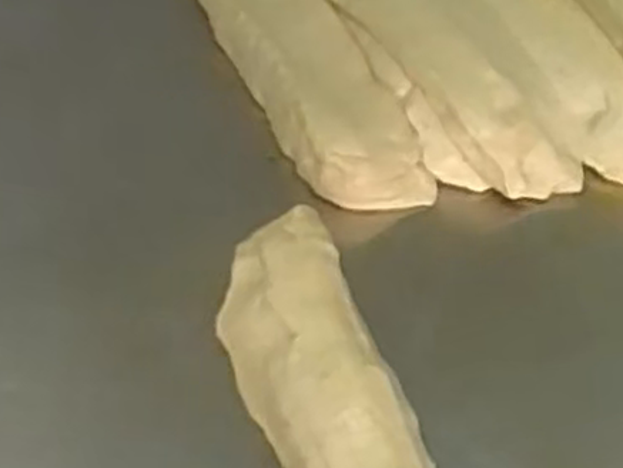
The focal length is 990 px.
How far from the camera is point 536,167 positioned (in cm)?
89.6

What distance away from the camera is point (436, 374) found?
765mm

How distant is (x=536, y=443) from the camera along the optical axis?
27.12 inches

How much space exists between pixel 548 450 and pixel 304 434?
0.17 metres

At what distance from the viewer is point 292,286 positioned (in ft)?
2.45

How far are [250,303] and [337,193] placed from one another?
16.6 centimetres

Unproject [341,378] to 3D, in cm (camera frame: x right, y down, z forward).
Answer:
(2.4, 9.5, 67.9)

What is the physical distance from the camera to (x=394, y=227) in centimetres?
88.8

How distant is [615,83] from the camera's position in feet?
3.12

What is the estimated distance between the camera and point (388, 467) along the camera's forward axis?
636 mm

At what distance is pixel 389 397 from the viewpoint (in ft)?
2.19

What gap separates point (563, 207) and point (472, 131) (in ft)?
0.37

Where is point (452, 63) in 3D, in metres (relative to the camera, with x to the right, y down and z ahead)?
(0.136, -0.163, 0.938)

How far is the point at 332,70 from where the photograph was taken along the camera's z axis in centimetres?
96.5

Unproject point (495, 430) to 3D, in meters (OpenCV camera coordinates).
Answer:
(0.130, 0.137, 0.694)
